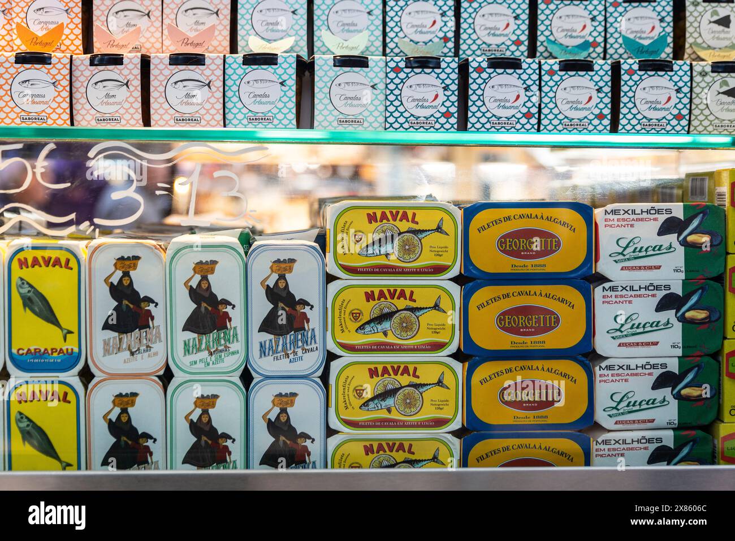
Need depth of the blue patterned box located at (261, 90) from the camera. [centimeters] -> 51.0 centimeters
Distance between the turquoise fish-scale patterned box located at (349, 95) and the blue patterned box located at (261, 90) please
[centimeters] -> 7.1 centimeters
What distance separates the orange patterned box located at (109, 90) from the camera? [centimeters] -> 50.7 centimeters
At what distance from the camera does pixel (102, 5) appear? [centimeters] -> 51.9 centimeters
